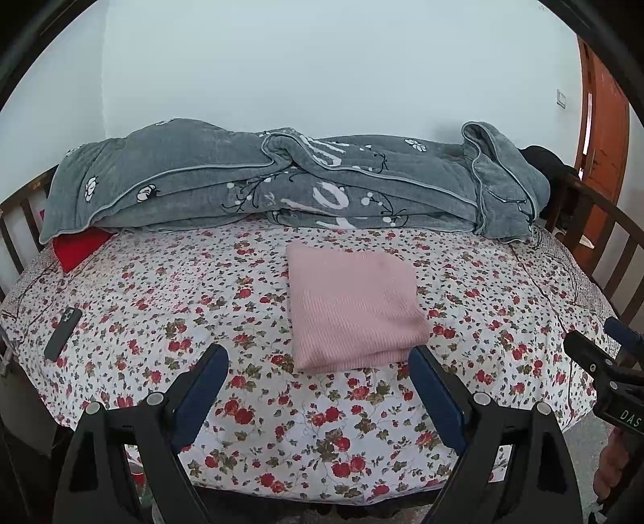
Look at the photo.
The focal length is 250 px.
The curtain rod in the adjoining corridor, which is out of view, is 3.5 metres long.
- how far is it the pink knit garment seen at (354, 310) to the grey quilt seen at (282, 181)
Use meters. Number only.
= 0.411
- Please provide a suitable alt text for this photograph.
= A robotic gripper faces a bed with a floral sheet, on which bedding and a folded pink cloth are laid.
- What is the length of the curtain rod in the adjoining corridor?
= 3.5 metres.
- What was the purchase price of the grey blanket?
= The photo cannot show its price.
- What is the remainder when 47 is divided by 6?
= The remainder is 5.
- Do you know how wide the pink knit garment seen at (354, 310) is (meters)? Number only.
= 0.198
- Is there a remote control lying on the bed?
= Yes, there is.
